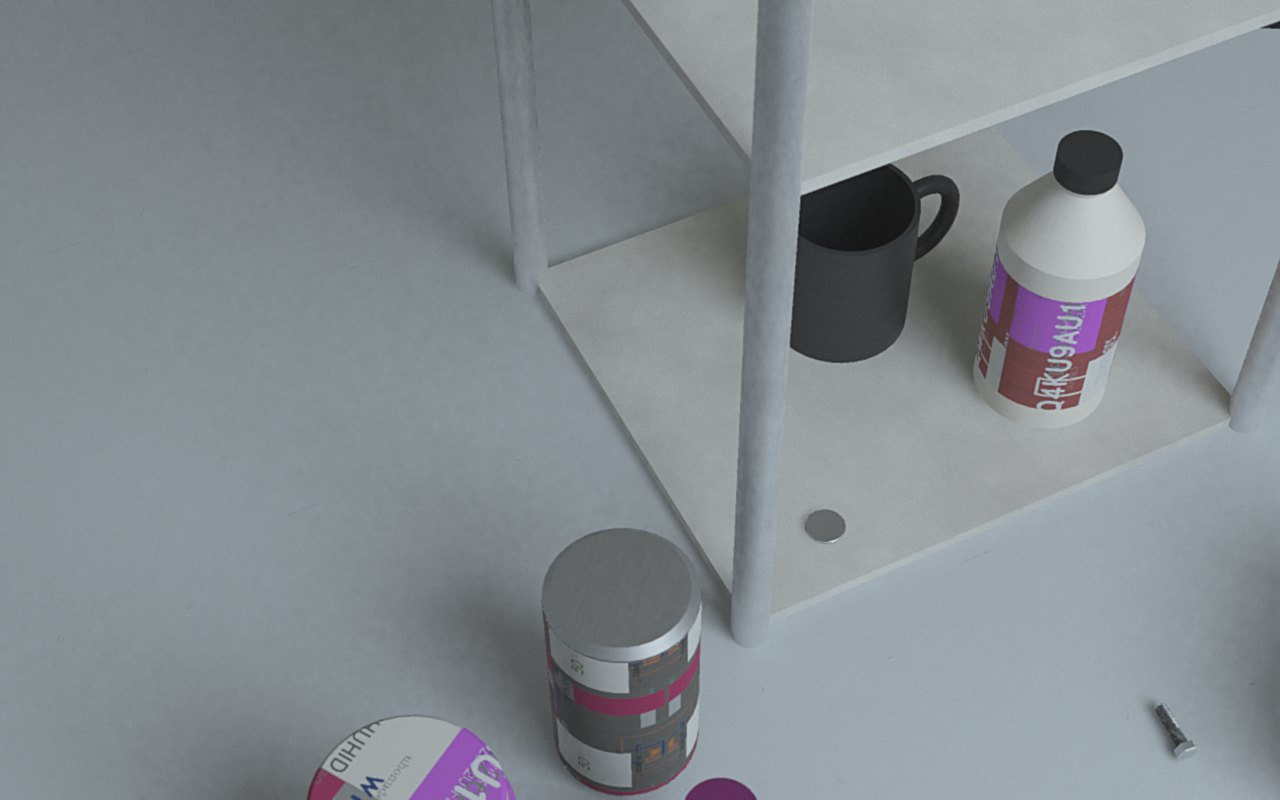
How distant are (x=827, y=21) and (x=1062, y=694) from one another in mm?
343

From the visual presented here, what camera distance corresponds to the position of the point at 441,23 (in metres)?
1.221

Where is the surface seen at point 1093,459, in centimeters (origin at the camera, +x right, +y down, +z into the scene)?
(22.9, 3.0, 99.3)

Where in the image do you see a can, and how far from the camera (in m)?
[623,659], 0.791 m

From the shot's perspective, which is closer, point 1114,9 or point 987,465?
point 1114,9

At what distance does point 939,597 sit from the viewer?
37.38 inches

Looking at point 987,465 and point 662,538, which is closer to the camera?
point 662,538

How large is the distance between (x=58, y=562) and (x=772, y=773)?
0.366 meters

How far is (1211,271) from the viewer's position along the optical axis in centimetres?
108.2

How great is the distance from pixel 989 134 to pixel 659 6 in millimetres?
416

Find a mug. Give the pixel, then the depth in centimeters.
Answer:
[867, 284], 98.9 centimeters

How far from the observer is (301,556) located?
0.969 meters

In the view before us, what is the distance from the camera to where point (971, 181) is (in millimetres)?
1119

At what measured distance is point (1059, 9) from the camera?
0.772 metres

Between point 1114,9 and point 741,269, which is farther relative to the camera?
point 741,269

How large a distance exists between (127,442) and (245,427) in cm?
6.1

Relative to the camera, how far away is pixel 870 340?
102.5 centimetres

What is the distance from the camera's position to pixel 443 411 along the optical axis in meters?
1.026

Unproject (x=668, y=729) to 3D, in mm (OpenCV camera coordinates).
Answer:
(12, 142, 845)
